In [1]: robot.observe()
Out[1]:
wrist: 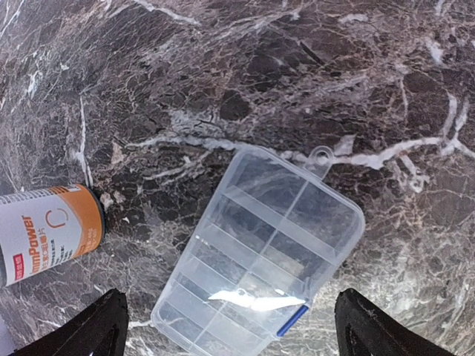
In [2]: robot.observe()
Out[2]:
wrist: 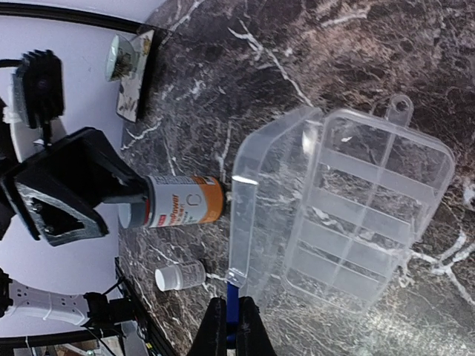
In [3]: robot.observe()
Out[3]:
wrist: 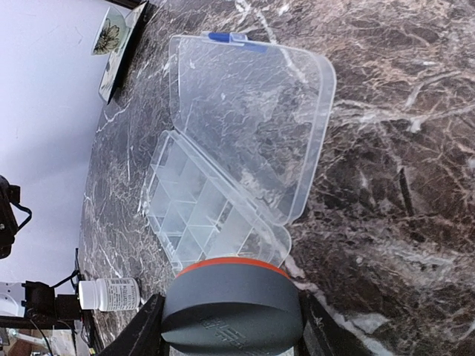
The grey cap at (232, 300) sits 0.07 meters from the camera.
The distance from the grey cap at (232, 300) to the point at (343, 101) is 0.09 meters.
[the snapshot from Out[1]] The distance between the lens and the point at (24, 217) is 0.11 meters.
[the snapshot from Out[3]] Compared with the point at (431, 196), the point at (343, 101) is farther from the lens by 0.03 meters.
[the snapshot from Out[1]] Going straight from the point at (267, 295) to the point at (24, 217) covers 0.15 meters.
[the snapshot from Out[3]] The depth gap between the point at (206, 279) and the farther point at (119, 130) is 0.30 meters.
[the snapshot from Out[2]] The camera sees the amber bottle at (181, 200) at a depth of 0.25 meters.
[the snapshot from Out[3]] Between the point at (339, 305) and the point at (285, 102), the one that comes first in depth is the point at (339, 305).
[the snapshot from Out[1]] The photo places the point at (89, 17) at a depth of 0.16 meters.
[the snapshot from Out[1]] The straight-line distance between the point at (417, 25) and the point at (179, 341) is 0.25 meters.
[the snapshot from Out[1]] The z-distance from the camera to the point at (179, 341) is 0.16 meters.
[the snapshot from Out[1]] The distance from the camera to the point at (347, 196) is 0.12 meters.
